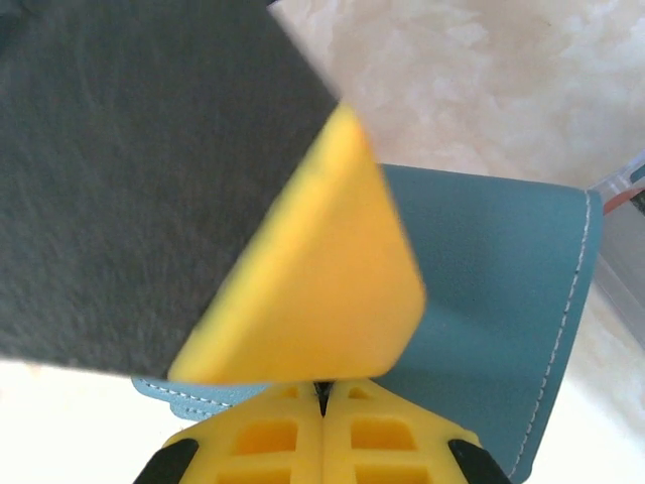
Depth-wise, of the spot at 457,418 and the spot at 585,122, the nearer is the spot at 457,418.
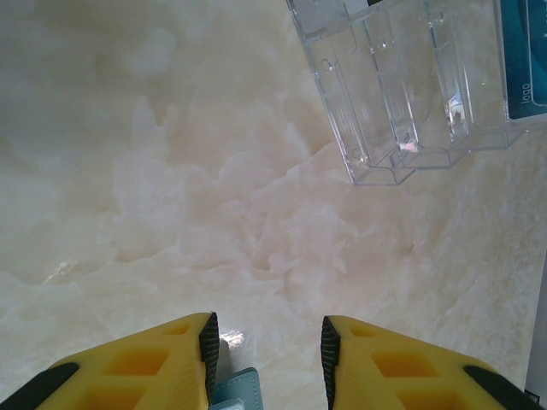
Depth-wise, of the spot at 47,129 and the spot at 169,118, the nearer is the spot at 47,129.
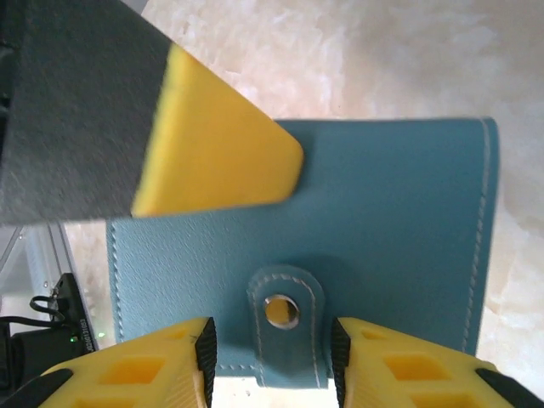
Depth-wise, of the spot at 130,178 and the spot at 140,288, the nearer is the spot at 130,178.
